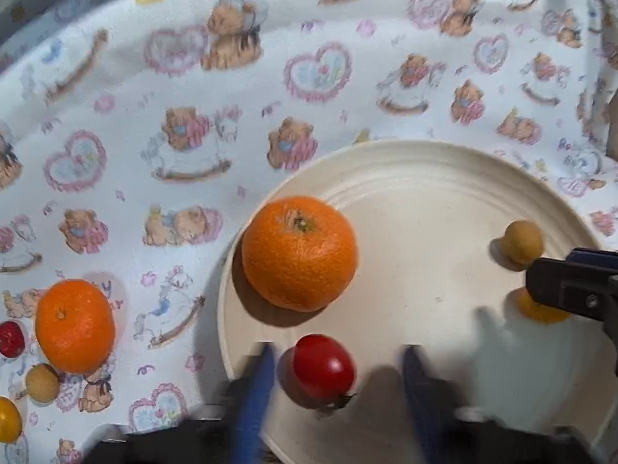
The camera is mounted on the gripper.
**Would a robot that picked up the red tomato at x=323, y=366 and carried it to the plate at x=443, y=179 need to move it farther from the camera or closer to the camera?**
Farther.

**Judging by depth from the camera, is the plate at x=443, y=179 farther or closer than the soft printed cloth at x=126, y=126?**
Farther.

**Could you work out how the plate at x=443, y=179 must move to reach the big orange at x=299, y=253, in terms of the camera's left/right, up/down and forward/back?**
Left 8.1 centimeters, down 4.9 centimeters, back 6.5 centimeters.

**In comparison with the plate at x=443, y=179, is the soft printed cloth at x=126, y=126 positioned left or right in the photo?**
Left.

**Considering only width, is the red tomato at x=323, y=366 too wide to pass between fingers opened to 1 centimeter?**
Yes.

